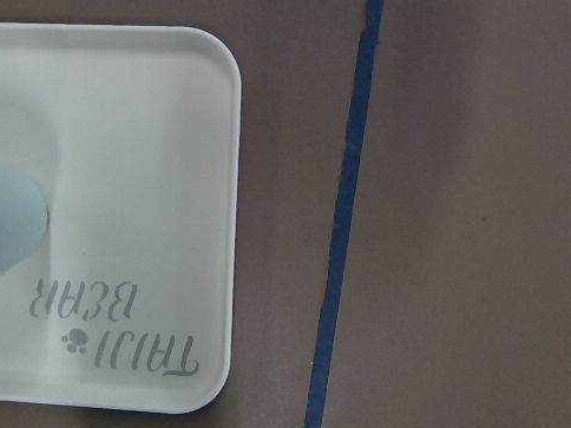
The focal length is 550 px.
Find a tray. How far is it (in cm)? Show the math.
Location: (118, 116)
Endpoints: (42, 402), (51, 25)
Apparent size = √((51 - 42)² + (402 - 25)²) = 377 px
Physical size ≈ 22.3 cm
Depth = focal length × physical size / apparent size = 550 × 22.3 / 377 = 32.5 cm
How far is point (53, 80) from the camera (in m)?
0.320
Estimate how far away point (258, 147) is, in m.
0.316
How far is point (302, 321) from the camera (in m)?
0.320
